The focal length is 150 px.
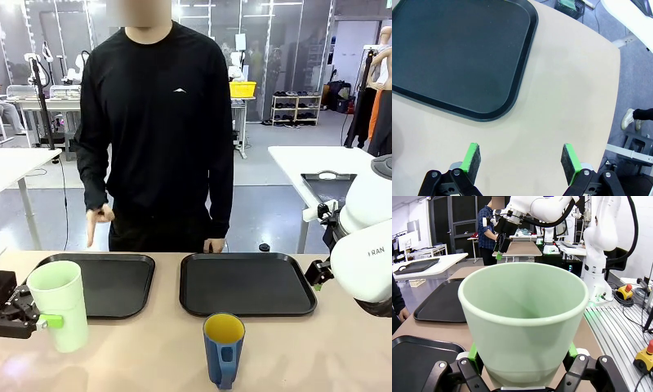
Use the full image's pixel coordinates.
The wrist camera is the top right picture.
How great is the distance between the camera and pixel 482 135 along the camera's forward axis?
25.2 centimetres

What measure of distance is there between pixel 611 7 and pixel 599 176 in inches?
19.49

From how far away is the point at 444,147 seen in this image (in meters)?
0.234

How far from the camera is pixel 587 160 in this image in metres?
0.305

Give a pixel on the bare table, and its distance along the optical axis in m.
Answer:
(567, 81), 0.294 m

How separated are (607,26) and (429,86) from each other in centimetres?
186.9

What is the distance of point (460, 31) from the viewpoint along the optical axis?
0.242m

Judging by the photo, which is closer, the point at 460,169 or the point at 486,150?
the point at 460,169

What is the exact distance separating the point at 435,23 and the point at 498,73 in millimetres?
172

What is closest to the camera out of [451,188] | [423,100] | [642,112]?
[451,188]

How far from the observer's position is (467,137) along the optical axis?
245 millimetres

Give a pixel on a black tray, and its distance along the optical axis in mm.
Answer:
(461, 53), 243 mm

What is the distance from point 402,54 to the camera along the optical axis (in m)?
0.212

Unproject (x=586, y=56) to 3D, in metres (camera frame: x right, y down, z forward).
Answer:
(0.146, -0.103, 0.309)

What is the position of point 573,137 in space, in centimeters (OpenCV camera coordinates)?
(10.7, 7.8, 29.5)

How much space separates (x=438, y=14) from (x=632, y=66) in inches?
77.56

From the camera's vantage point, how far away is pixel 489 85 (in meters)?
0.254

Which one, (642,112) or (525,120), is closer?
(525,120)

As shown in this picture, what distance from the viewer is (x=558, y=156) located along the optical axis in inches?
11.26
